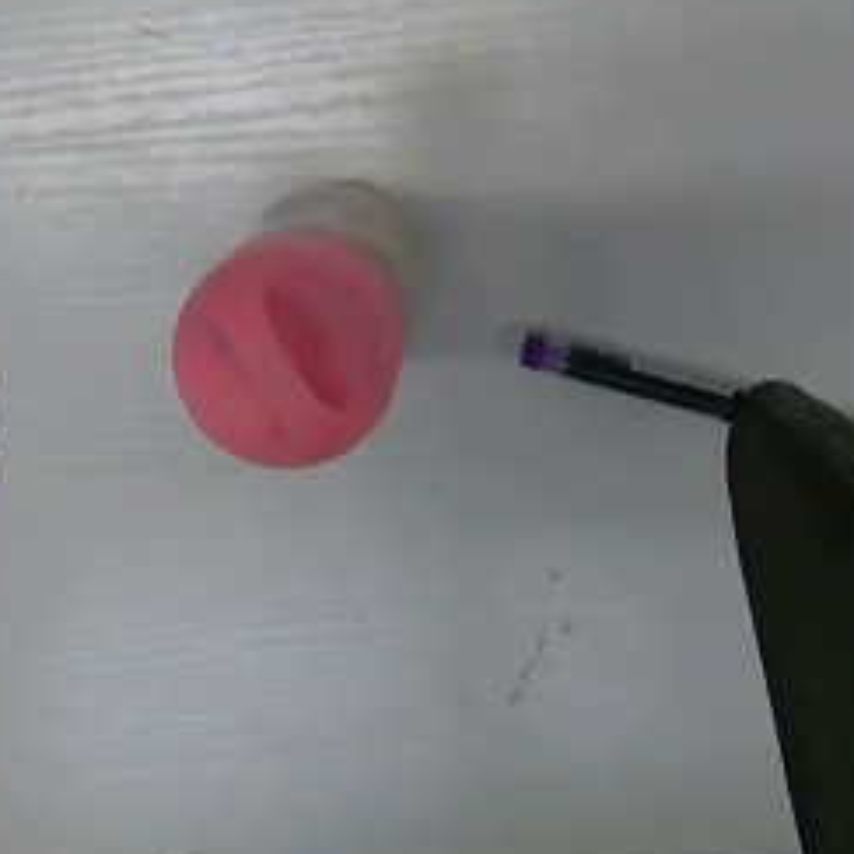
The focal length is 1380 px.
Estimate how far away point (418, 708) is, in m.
0.385
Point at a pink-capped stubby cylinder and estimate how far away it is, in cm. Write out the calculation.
Pixel: (288, 344)
Edges: (234, 253), (387, 407)
Size in pixels = √((387 − 234)² + (407 − 253)²) = 217 px
True size ≈ 4.1 cm
Distance from the camera = focal length × true size / size in pixels = 1380 × 4.1 / 217 = 26.1 cm
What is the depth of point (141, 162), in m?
0.371
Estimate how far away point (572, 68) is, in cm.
36.6
